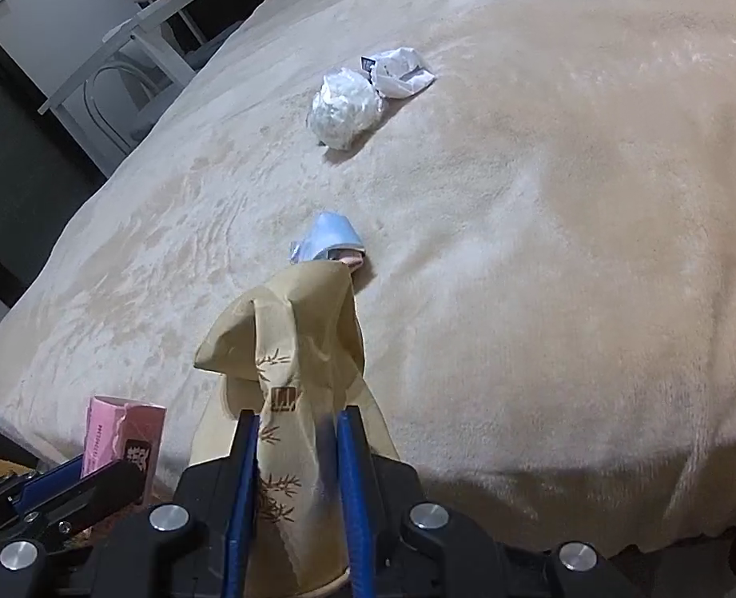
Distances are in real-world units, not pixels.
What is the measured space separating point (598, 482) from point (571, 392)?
0.043 meters

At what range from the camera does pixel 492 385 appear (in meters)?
0.203

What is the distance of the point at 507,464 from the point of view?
0.196 metres

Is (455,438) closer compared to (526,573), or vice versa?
(526,573)

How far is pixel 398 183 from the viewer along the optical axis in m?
0.307

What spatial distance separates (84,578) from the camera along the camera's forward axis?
5.8 centimetres

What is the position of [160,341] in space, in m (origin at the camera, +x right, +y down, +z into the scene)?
(-0.156, 0.032, 0.346)

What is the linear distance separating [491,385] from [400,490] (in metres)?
0.126

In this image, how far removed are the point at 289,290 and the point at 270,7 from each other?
4.850 ft

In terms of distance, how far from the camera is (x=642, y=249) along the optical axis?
0.196 m

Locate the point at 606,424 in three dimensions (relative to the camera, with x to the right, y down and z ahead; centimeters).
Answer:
(9.7, 4.9, 17.6)

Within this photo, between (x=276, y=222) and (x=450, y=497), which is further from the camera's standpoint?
(x=276, y=222)

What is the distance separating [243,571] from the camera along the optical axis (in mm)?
69

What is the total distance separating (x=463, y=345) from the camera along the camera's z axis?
0.723 feet

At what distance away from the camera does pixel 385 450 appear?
0.349 feet

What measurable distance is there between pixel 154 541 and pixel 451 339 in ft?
0.582

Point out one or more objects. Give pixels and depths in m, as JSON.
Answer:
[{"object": "crumpled beige paper bag", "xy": [294, 382], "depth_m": 0.110}]

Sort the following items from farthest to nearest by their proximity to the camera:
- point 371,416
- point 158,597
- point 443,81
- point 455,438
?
point 443,81 → point 455,438 → point 371,416 → point 158,597
